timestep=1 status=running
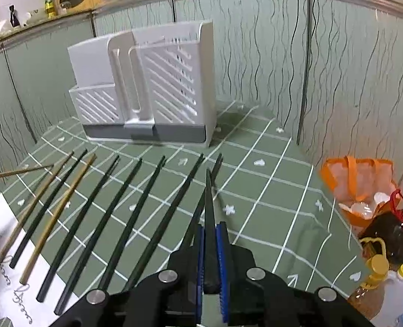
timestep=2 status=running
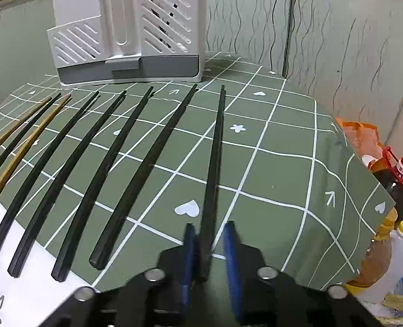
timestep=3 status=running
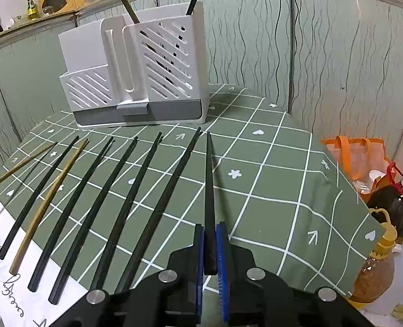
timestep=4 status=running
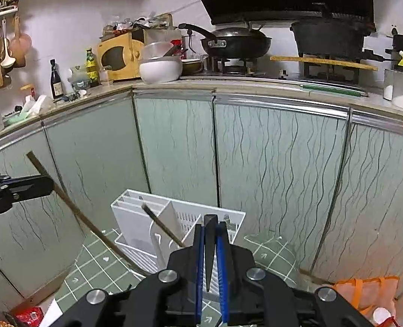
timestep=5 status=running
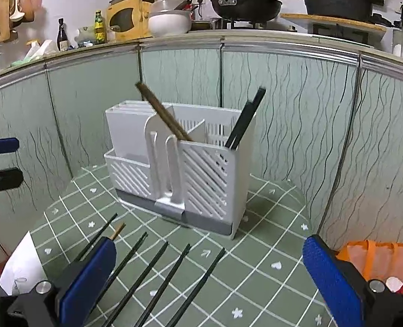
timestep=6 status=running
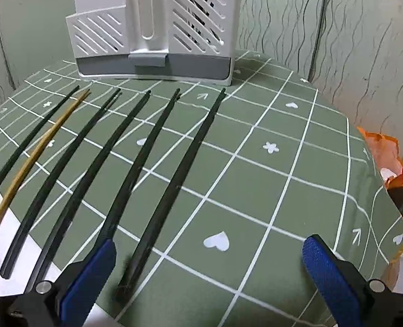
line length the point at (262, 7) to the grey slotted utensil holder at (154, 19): 0.479 meters
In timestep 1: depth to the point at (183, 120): 0.330 meters
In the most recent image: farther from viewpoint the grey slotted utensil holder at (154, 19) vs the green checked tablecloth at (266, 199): the grey slotted utensil holder
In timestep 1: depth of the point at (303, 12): 0.494 meters
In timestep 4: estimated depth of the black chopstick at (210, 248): 0.113 meters
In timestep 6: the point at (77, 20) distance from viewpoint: 0.240 meters
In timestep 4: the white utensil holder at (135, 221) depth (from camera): 0.392 meters
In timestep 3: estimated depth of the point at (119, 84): 0.325 meters
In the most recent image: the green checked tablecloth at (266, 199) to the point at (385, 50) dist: 0.639 meters
